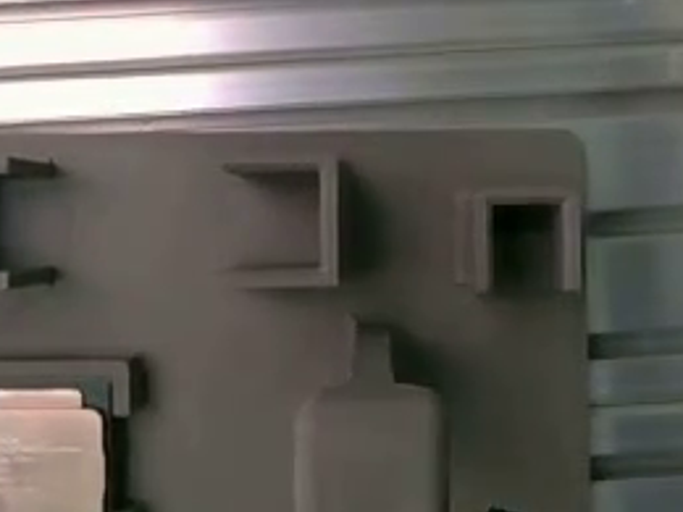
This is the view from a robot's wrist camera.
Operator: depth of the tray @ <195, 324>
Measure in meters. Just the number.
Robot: 0.339
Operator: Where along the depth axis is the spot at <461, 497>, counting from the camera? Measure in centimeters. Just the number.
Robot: 33.9
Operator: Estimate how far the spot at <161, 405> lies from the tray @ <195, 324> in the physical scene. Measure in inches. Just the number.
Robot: 1.1
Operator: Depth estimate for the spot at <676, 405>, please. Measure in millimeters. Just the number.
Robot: 342
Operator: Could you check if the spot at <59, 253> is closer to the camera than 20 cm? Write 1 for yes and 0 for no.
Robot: 0
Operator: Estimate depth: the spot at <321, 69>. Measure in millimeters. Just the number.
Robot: 340
